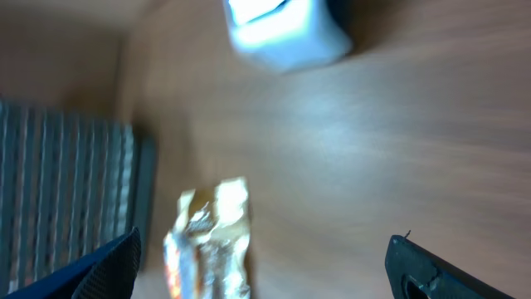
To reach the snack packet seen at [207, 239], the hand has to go left.
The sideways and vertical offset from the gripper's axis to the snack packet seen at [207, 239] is 6.9cm left and 16.9cm down.
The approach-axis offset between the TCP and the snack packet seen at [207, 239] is 18.3cm.
